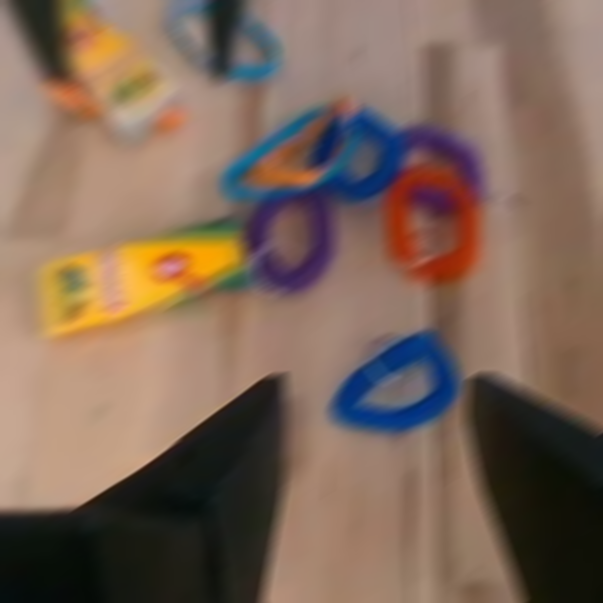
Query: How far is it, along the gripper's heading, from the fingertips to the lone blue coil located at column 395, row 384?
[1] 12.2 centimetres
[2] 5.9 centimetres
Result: [1]
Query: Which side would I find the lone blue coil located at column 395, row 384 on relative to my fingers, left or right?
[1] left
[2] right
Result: [2]
